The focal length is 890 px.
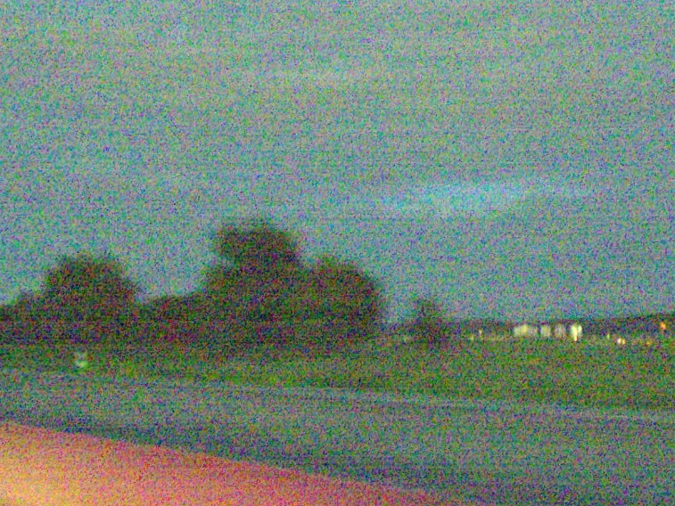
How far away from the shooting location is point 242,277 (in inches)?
1804

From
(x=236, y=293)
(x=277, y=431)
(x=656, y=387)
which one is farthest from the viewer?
(x=236, y=293)

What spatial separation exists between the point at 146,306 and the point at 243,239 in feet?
52.3

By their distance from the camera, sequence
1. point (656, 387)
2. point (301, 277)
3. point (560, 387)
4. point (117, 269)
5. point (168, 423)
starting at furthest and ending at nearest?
point (117, 269)
point (301, 277)
point (560, 387)
point (656, 387)
point (168, 423)

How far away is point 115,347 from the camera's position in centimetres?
5595

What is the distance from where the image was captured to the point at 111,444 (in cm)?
1183

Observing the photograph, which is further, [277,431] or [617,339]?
[617,339]

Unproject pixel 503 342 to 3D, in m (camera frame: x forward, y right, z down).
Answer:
(36.57, 6.94, 3.63)

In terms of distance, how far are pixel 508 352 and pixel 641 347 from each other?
522 centimetres

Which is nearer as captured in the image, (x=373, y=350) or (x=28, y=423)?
(x=28, y=423)

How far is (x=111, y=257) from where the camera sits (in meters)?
62.4

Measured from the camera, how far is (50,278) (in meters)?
62.8

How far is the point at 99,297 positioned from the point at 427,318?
93.7ft

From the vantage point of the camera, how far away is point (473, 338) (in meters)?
41.1

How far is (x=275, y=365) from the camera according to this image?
4079 centimetres

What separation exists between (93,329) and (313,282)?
74.5ft

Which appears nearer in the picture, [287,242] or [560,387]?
[560,387]

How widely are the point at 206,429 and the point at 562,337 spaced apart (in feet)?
90.2

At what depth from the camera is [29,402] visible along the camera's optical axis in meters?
14.3

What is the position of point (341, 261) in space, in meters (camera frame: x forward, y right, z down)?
(42.78, 0.25, 0.41)

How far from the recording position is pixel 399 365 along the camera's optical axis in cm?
3445

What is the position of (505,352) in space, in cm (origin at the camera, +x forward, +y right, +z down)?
(3440, 660, 382)

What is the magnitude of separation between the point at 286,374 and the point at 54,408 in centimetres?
2363
